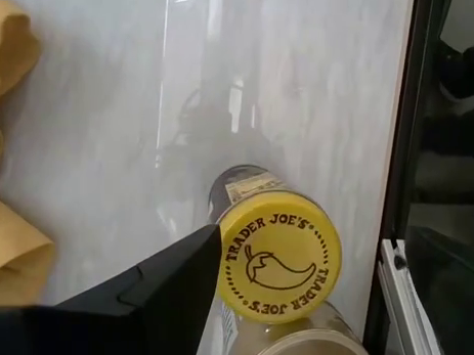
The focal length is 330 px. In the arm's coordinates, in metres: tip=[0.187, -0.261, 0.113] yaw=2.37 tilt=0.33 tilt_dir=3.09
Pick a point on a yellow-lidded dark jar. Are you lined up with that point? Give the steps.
Yellow-lidded dark jar: pixel (276, 251)
Where the gripper would land: (310, 235)
Gap right in the image ≈ -0.012 m
Gap up in the image ≈ -0.005 m
Image right, in the arm's axes = (cos(yaw), sin(yaw)) = (cos(2.37), sin(2.37)) = (-0.717, 0.697)
Image up, in the arm's axes = (-sin(yaw), cos(yaw)) = (-0.697, -0.717)
Move = gap right · image right + gap up · image up = -0.012 · (-0.717, 0.697) + (-0.005) · (-0.697, -0.717) = (0.012, -0.005) m
Goal = tip + move = (0.187, -0.261) + (0.012, -0.005) = (0.199, -0.266) m
Distance to move = √(0.012² + (-0.005)²) = 0.013 m
Lined up (within 0.02 m)? 0.013 < 0.02, so yes
